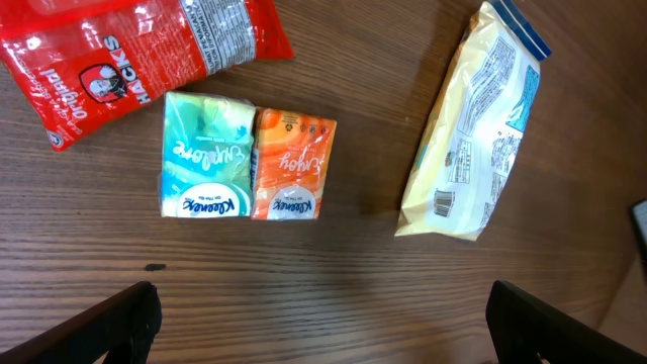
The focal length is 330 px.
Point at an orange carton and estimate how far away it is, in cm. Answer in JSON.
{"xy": [290, 157], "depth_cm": 21.8}
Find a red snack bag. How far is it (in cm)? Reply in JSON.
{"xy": [95, 56], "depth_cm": 14.7}
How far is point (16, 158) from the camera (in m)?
0.172
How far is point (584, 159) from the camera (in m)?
0.478
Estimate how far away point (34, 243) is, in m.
0.188
